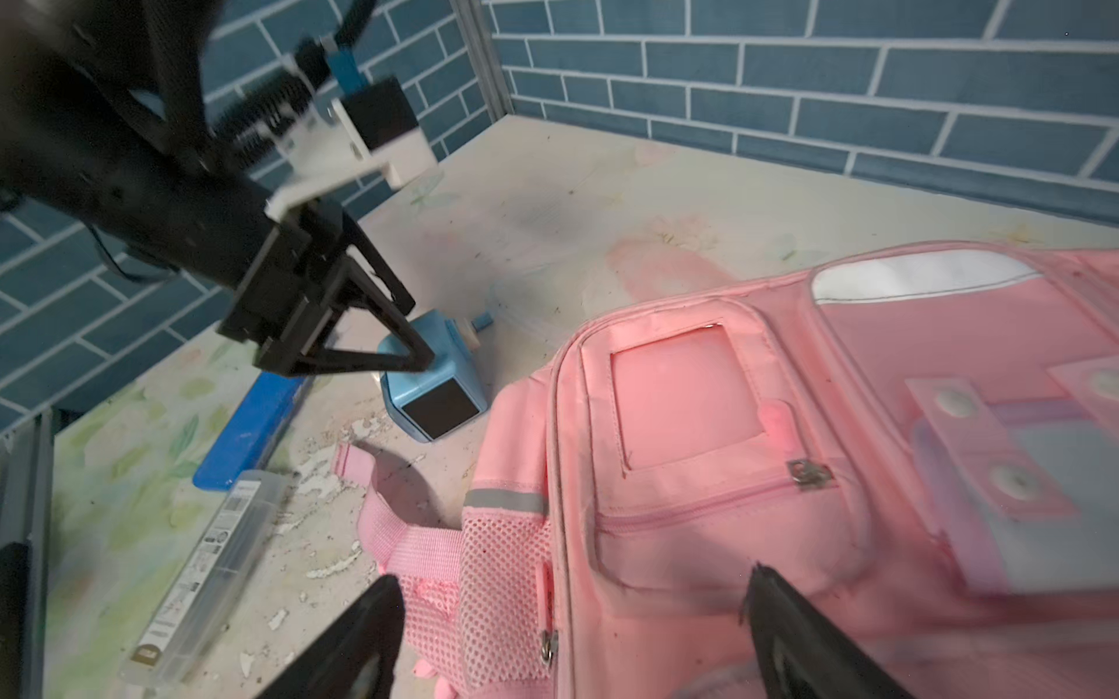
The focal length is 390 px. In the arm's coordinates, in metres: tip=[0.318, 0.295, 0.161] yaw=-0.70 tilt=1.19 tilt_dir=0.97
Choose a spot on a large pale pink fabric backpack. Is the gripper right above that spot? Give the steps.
Large pale pink fabric backpack: pixel (788, 484)
Where the gripper would land: (615, 642)
Gap right in the image: about 0.078 m
Gap up in the image: about 0.050 m
Image right, in the arm's axes = (cos(yaw), sin(yaw)) = (cos(-0.70), sin(-0.70)) = (0.765, -0.644)
Image up, in the arm's axes = (-sin(yaw), cos(yaw)) = (0.644, 0.765)
Move = gap right * image right + gap up * image up = 0.078 * (0.765, -0.644) + 0.050 * (0.644, 0.765) = (0.092, -0.012) m
Target = tip + move = (0.318, 0.295) + (0.092, -0.012) = (0.410, 0.283) m
Length of the move = sqrt(0.092^2 + (-0.012)^2) = 0.093 m
Lined up (within 0.02 m)? 0.093 >= 0.02, so no
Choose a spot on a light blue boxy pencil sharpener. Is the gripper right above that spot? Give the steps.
Light blue boxy pencil sharpener: pixel (432, 388)
Where the gripper would land: (615, 642)
Gap right in the image: about -0.118 m
Gap up in the image: about 0.142 m
Image right, in the arm's axes = (cos(yaw), sin(yaw)) = (cos(-0.70), sin(-0.70)) = (0.765, -0.644)
Image up, in the arm's axes = (-sin(yaw), cos(yaw)) = (0.644, 0.765)
Move = gap right * image right + gap up * image up = -0.118 * (0.765, -0.644) + 0.142 * (0.644, 0.765) = (0.001, 0.185) m
Target = tip + move = (0.318, 0.295) + (0.001, 0.185) = (0.319, 0.480) m
Length of the move = sqrt(0.001^2 + 0.185^2) = 0.185 m
Lined up (within 0.02 m)? 0.185 >= 0.02, so no
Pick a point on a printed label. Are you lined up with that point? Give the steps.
Printed label: pixel (205, 563)
Where the gripper would land: (615, 642)
Gap right in the image: about -0.291 m
Gap up in the image: about 0.055 m
Image right, in the arm's axes = (cos(yaw), sin(yaw)) = (cos(-0.70), sin(-0.70)) = (0.765, -0.644)
Image up, in the arm's axes = (-sin(yaw), cos(yaw)) = (0.644, 0.765)
Move = gap right * image right + gap up * image up = -0.291 * (0.765, -0.644) + 0.055 * (0.644, 0.765) = (-0.187, 0.229) m
Target = tip + move = (0.318, 0.295) + (-0.187, 0.229) = (0.131, 0.524) m
Length of the move = sqrt((-0.187)^2 + 0.229^2) = 0.296 m
Lined up (within 0.02 m)? 0.296 >= 0.02, so no
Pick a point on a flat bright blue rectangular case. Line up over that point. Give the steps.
Flat bright blue rectangular case: pixel (254, 423)
Where the gripper would land: (615, 642)
Gap right in the image: about -0.315 m
Gap up in the image: about 0.164 m
Image right, in the arm's axes = (cos(yaw), sin(yaw)) = (cos(-0.70), sin(-0.70)) = (0.765, -0.644)
Image up, in the arm's axes = (-sin(yaw), cos(yaw)) = (0.644, 0.765)
Move = gap right * image right + gap up * image up = -0.315 * (0.765, -0.644) + 0.164 * (0.644, 0.765) = (-0.135, 0.328) m
Target = tip + move = (0.318, 0.295) + (-0.135, 0.328) = (0.183, 0.623) m
Length of the move = sqrt((-0.135)^2 + 0.328^2) = 0.355 m
Already lined up (within 0.02 m)? 0.355 >= 0.02, so no
